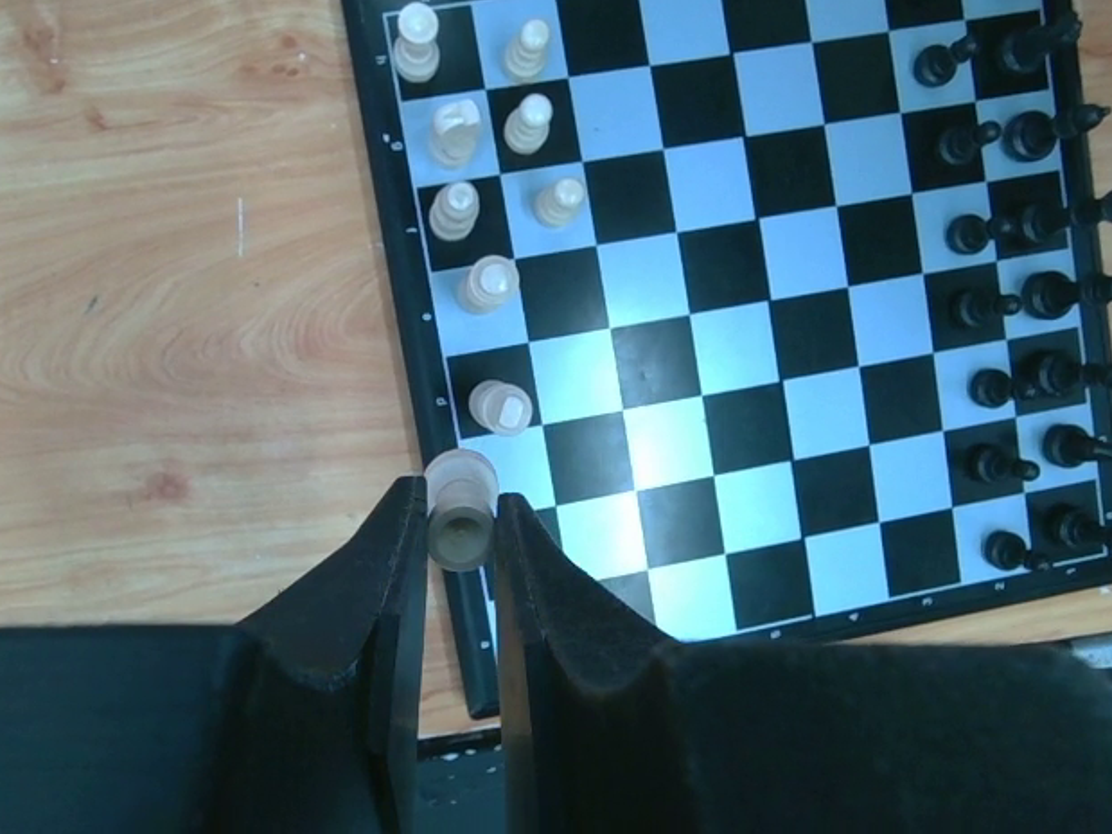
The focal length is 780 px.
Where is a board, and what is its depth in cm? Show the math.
Location: (739, 356)
Opposite edges: (400, 331), (1098, 255)
Span in pixels = √((1098 − 400)² + (331 − 255)²) = 702 px
True span ≈ 28.2 cm
Distance from the camera = focal length × true span ÷ span in pixels = 780 × 28.2 ÷ 702 = 31.3 cm
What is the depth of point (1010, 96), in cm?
30.2
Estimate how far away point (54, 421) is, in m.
0.296
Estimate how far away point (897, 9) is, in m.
0.297
